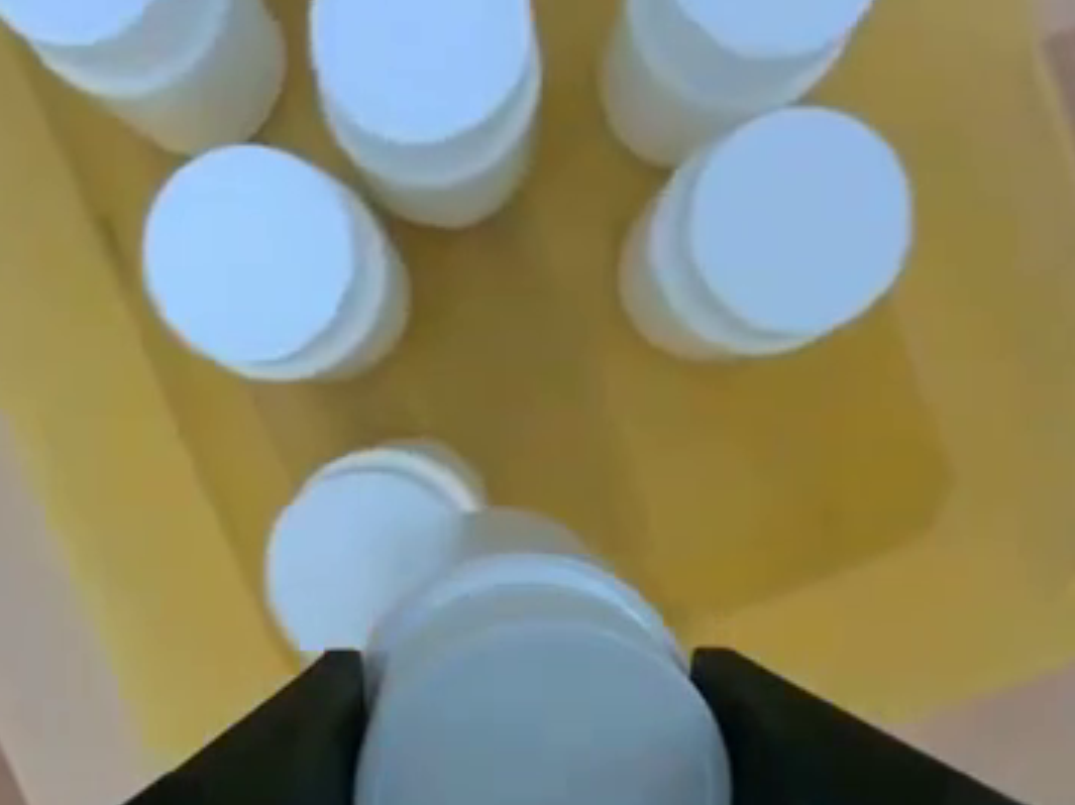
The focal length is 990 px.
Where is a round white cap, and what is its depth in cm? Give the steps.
Position in the image: (252, 246)
Opposite edges: (202, 354), (293, 156)
Apparent span = √((293 - 202)² + (354 - 156)²) = 218 px
Real span ≈ 3.5 cm
Depth = focal length · real span / apparent span = 990 · 3.5 / 218 = 15.9 cm
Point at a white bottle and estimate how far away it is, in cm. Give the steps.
Position in the image: (422, 34)
Opposite edges: (322, 99), (537, 99)
Apparent span = 537 - 322 = 215 px
Real span ≈ 3.6 cm
Depth = focal length · real span / apparent span = 990 · 3.6 / 215 = 16.6 cm
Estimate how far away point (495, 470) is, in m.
0.235
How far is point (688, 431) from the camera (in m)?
0.231
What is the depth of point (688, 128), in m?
0.188
